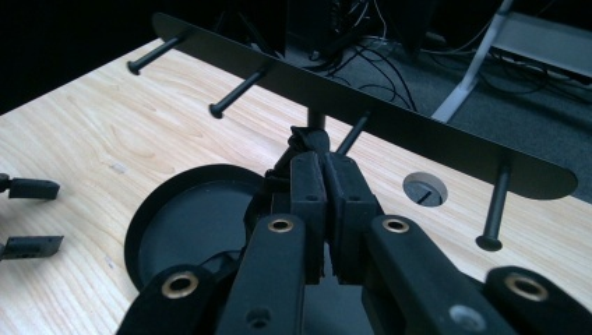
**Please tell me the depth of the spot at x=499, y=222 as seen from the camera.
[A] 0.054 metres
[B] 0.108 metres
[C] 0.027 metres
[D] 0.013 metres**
B

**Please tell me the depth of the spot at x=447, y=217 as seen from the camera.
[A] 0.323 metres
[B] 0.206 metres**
A

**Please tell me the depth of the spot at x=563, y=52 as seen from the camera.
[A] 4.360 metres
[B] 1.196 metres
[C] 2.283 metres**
B

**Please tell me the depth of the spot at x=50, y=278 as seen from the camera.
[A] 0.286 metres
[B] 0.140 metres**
A

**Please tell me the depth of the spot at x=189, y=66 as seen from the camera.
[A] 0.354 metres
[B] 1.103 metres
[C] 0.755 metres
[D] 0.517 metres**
D

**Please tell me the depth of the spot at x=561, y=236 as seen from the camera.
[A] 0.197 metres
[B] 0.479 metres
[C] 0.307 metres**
C

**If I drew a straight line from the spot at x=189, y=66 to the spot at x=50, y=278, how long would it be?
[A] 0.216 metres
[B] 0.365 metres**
B

